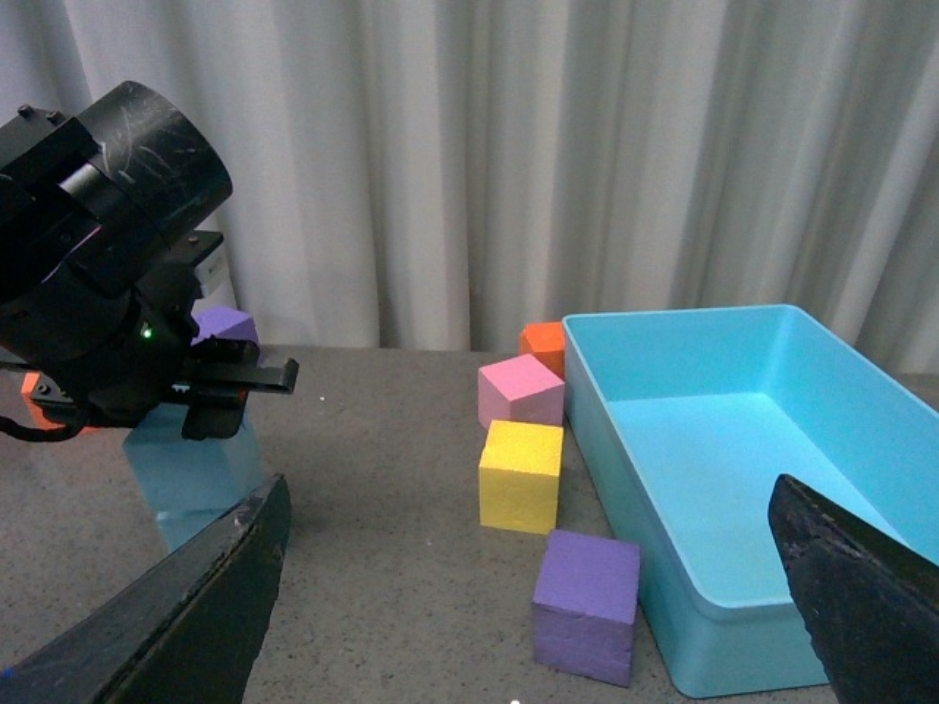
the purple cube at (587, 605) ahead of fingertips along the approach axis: 13.9 cm
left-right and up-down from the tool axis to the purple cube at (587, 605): right 5.7 cm and down 21.4 cm
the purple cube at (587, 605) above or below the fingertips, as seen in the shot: below
